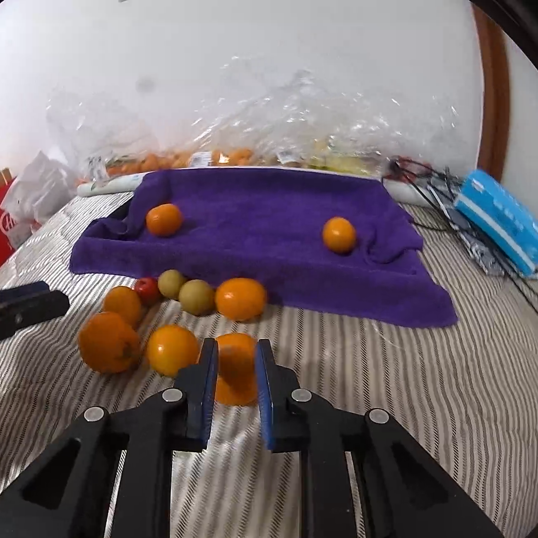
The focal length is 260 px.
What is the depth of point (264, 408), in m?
0.077
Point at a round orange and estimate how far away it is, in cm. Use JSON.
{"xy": [163, 219], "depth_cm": 26.8}
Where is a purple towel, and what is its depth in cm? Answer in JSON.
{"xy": [255, 223], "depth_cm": 28.5}
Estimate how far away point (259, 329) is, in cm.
18.3
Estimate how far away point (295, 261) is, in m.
0.178
